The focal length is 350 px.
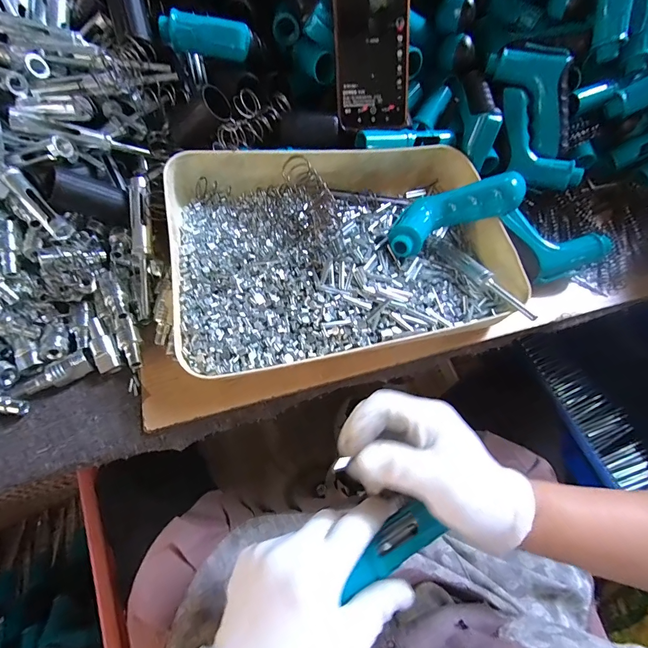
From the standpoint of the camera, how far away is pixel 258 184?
0.378 metres

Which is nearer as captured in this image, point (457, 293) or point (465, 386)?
point (457, 293)

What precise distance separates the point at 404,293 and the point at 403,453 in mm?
151

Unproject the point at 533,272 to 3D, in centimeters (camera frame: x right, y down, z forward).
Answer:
(22.5, -5.5, 37.8)

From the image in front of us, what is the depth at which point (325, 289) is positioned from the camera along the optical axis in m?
0.318

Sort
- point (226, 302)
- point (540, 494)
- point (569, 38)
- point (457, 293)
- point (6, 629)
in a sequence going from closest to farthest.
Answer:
1. point (540, 494)
2. point (226, 302)
3. point (457, 293)
4. point (569, 38)
5. point (6, 629)

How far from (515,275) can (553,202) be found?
0.162 m

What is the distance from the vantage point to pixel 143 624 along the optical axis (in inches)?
13.77

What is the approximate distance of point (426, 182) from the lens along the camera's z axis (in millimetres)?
439

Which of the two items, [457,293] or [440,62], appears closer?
[457,293]

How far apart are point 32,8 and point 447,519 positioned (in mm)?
585

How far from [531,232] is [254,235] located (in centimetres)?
29.6

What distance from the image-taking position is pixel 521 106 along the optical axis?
410 mm

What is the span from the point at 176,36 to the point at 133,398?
33.9cm

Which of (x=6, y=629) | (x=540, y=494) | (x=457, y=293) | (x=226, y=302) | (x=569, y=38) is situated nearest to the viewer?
(x=540, y=494)

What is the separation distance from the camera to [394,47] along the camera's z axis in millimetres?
360

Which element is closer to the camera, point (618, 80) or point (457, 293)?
point (457, 293)

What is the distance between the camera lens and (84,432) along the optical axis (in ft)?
0.976

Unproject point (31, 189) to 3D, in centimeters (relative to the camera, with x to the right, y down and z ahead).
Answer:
(-26.0, -11.9, 31.4)

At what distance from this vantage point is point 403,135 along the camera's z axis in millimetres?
387

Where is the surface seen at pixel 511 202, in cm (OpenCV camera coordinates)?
(18.1, -11.8, 34.0)

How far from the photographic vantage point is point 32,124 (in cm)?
31.2

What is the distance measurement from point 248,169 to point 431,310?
0.766 ft
